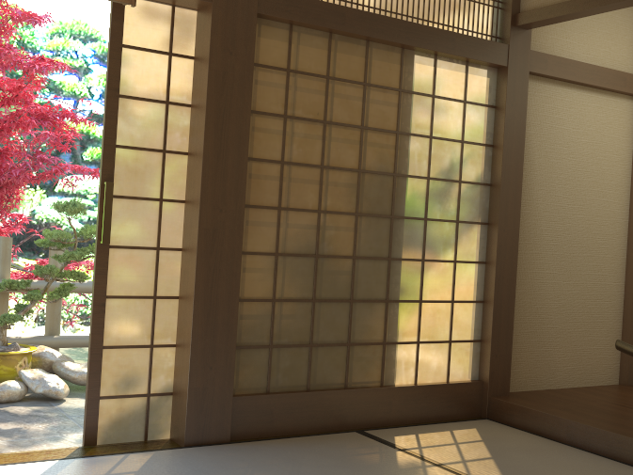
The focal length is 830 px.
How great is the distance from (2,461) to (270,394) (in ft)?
4.50

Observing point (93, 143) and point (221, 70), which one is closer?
point (221, 70)

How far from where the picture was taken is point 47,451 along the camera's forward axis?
157 inches

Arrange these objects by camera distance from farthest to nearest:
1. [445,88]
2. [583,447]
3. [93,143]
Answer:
[93,143], [445,88], [583,447]

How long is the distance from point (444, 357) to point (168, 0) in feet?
8.77

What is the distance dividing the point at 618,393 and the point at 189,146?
339 cm

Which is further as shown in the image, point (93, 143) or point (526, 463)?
point (93, 143)

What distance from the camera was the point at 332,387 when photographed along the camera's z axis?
4.76 metres

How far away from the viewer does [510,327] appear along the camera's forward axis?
5.35m

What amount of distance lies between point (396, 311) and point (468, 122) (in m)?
1.28

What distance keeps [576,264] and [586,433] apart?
1470 mm

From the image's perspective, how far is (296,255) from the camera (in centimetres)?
458

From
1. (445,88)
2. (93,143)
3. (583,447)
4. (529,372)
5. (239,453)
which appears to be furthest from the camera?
(93,143)

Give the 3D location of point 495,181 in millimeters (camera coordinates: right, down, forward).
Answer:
(1139, -360, 5297)

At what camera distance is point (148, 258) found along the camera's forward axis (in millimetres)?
4257

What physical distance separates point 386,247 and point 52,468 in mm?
2205

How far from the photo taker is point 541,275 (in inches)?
220

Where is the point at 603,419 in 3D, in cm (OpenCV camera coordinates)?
(165, 105, 479)

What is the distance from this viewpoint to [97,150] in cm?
1025

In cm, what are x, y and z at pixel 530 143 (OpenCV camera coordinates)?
(141, -62, 548)

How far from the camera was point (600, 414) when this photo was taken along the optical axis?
16.2 ft

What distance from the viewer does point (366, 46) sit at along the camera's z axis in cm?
478
